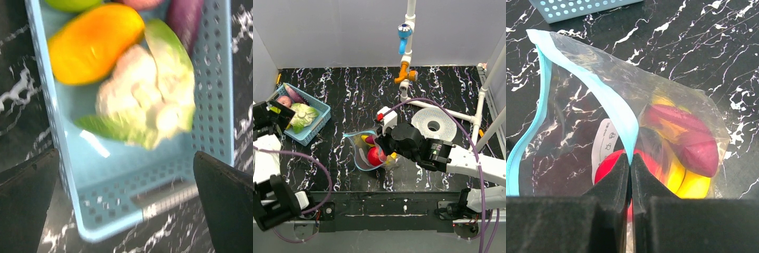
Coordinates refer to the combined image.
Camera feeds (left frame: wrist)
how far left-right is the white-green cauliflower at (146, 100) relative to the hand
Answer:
1.9 cm right
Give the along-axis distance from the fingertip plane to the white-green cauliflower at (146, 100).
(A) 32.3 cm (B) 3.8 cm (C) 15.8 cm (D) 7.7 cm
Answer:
D
